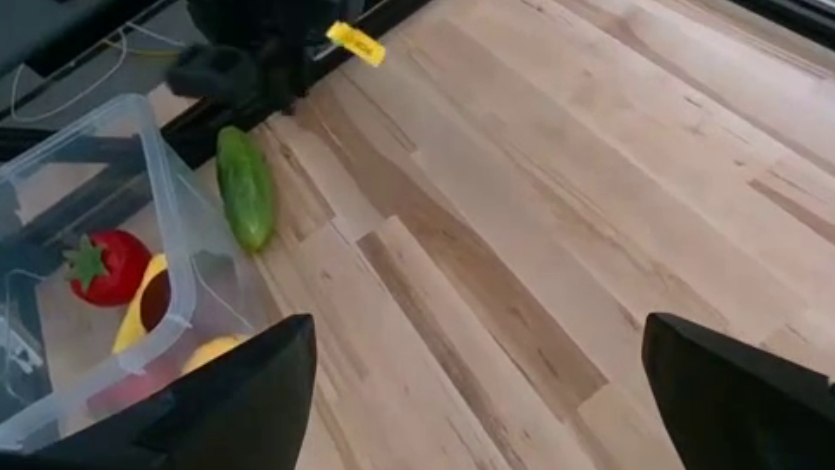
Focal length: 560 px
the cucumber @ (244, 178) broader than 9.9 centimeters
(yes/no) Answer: No.
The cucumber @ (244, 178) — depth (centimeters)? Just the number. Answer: 53.4
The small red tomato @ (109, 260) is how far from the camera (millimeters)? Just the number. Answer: 500
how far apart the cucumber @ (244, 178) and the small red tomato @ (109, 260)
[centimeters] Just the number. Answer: 13.9
